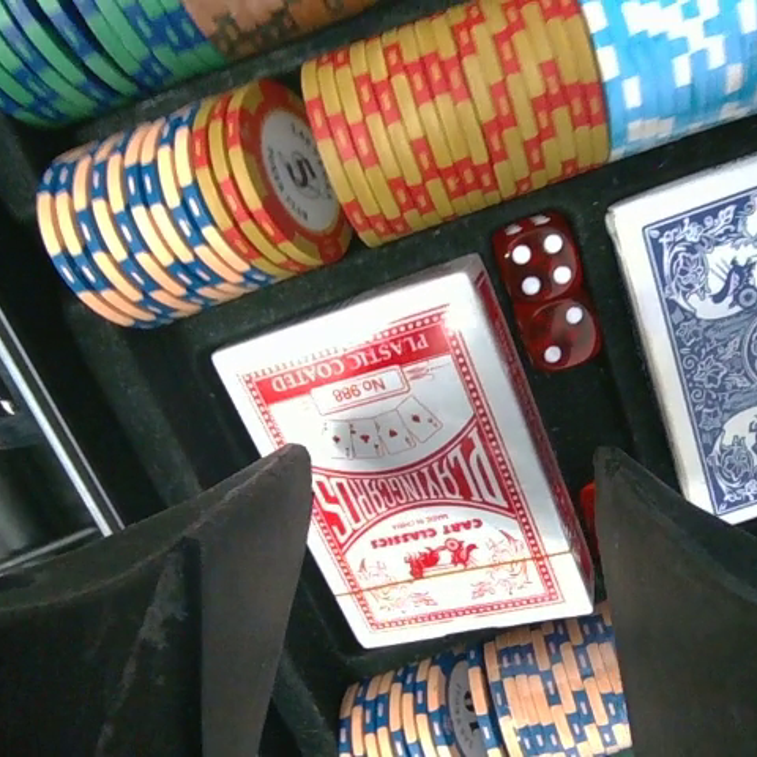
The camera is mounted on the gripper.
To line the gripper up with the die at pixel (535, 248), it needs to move 1.9 cm right.
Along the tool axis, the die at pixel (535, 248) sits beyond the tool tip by 4.2 cm.
